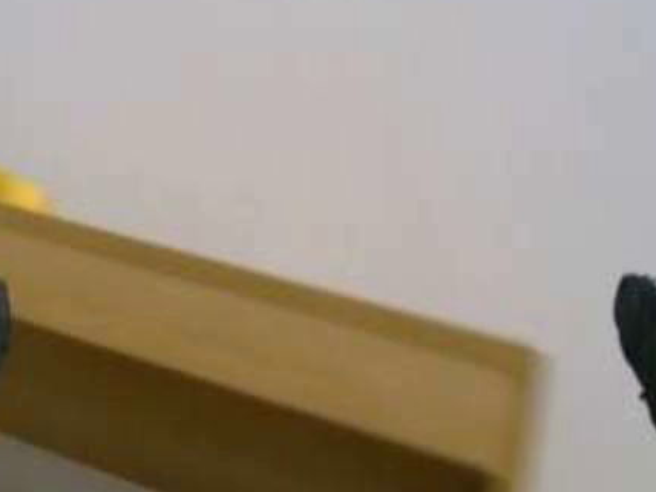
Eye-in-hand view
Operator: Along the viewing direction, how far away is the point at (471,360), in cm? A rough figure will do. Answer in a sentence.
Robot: The depth of the point at (471,360) is 72 centimetres.
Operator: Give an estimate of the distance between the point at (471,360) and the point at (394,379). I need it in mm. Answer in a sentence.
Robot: The point at (394,379) lies at a distance from the point at (471,360) of about 84 millimetres.
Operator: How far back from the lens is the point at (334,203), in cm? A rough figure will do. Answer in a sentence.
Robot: The distance from the camera to the point at (334,203) is 129 centimetres.
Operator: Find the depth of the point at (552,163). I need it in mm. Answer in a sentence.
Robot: The point at (552,163) is at a depth of 1268 millimetres.
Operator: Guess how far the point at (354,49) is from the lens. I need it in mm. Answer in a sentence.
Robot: In this image, the depth of the point at (354,49) is roughly 1349 millimetres.
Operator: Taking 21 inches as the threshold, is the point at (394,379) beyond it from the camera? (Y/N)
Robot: Y
